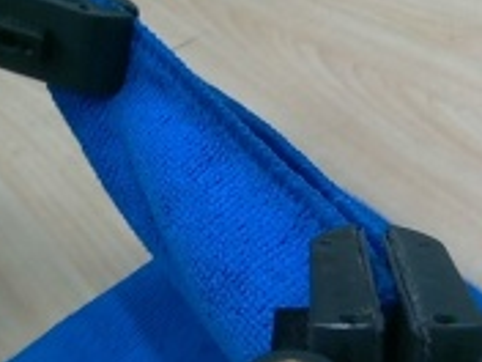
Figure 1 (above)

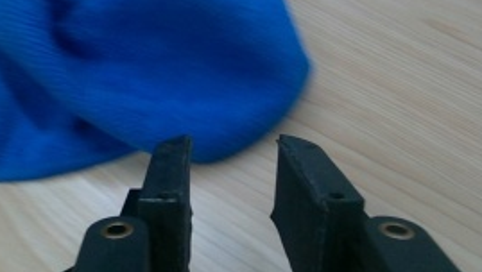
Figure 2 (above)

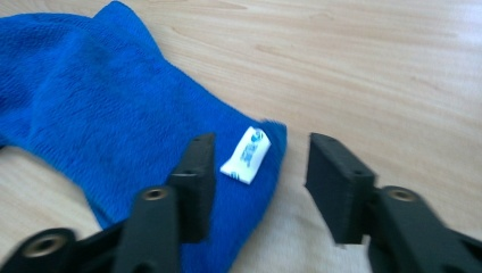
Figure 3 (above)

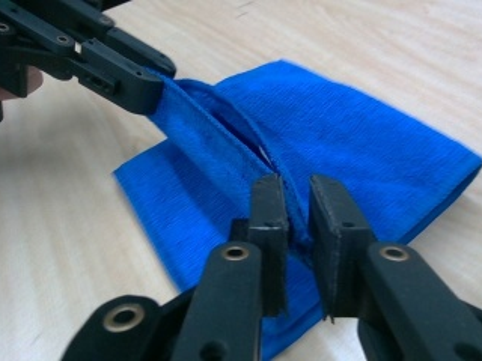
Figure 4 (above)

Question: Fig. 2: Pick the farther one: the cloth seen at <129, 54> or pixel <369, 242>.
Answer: cloth seen at <129, 54>

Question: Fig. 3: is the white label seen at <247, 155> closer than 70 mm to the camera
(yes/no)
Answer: no

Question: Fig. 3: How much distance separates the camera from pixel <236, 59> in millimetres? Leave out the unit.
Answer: 202

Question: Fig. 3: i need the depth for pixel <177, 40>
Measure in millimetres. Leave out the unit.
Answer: 227

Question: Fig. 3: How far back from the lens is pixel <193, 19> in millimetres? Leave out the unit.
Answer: 245

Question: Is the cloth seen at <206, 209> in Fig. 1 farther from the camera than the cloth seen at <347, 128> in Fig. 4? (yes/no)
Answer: no

